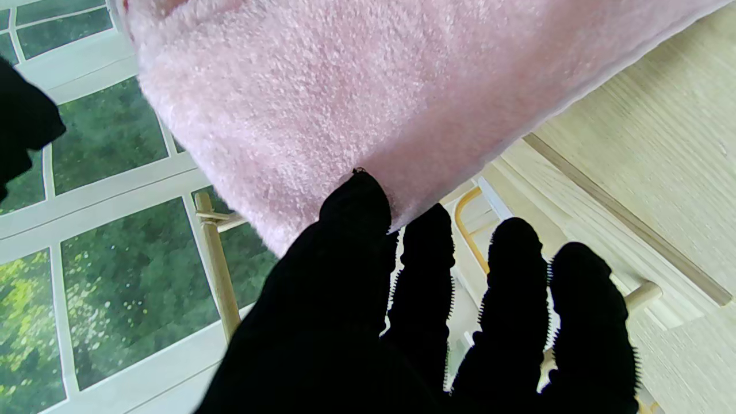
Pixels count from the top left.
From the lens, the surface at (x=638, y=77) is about 21 cm away.
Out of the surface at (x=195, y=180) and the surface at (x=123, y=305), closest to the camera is the surface at (x=123, y=305).
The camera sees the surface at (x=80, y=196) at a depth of 49 cm.
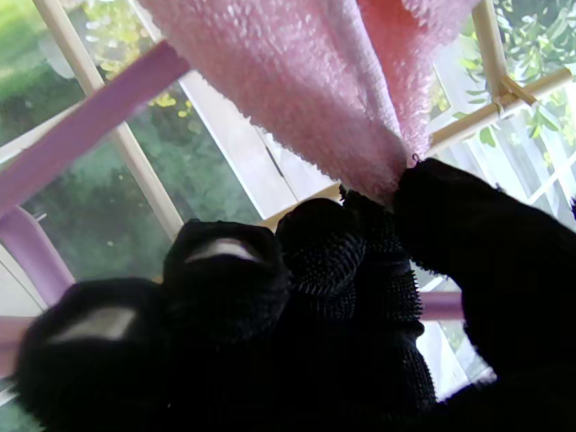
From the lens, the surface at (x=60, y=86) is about 38 cm away.
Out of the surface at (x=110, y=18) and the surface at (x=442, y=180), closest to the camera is the surface at (x=442, y=180).
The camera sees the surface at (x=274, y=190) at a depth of 44 cm.
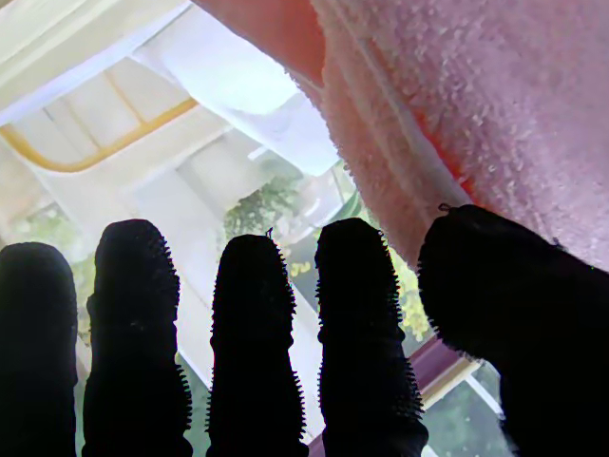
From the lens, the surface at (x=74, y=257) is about 47 cm away.
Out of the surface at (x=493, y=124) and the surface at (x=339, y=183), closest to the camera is the surface at (x=493, y=124).
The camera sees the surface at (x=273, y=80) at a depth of 58 cm.
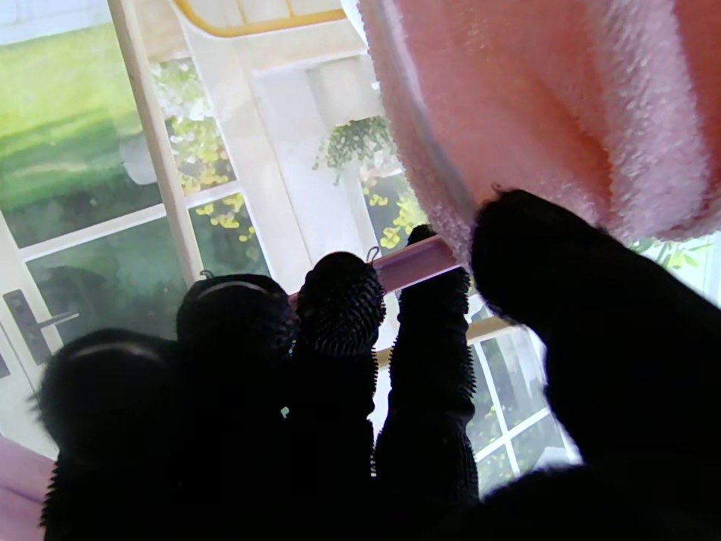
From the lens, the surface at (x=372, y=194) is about 47 cm away.
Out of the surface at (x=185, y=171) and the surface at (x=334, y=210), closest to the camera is the surface at (x=185, y=171).
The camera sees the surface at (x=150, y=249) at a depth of 39 cm.
